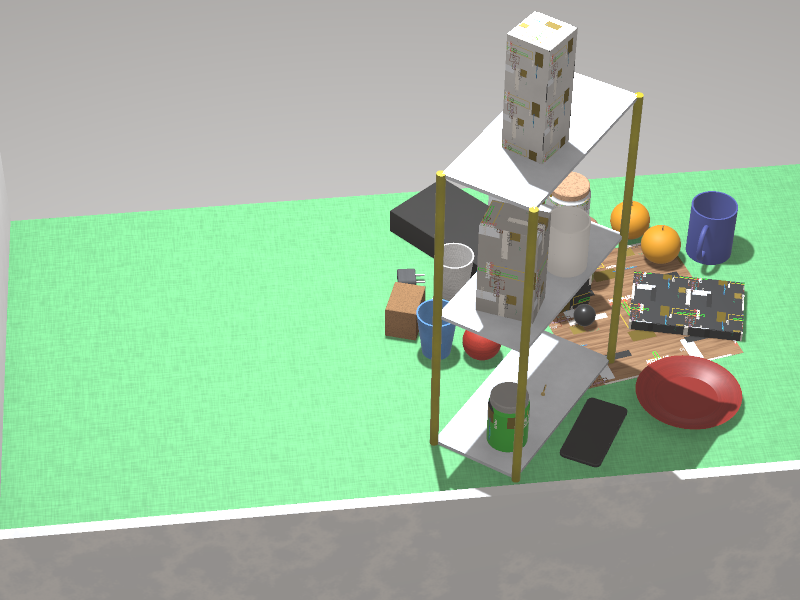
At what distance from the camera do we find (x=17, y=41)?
553.9 centimetres

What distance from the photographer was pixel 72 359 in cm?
344.3

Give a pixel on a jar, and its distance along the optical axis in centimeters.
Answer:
[504, 417], 321.0 centimeters

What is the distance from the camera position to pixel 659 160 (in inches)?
202.61

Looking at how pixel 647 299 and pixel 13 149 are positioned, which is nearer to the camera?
pixel 647 299

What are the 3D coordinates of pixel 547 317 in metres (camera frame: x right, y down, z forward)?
(0.233, 0.028, 3.102)

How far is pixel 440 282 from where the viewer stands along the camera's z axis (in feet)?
10.012

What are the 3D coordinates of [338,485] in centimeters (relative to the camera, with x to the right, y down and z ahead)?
(-10.1, 30.5, 322.2)

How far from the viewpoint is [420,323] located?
11.147 feet

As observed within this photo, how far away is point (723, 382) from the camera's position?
3.393 metres

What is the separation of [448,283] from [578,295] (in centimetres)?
23.5

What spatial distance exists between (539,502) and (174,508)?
59.4 centimetres

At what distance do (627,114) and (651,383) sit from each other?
202.0 centimetres

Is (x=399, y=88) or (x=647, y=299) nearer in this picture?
(x=647, y=299)

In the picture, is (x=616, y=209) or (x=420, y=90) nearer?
(x=616, y=209)

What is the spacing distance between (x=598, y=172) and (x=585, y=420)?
6.131 feet

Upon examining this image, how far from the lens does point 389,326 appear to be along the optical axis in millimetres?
3477

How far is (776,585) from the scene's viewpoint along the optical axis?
10.786 ft
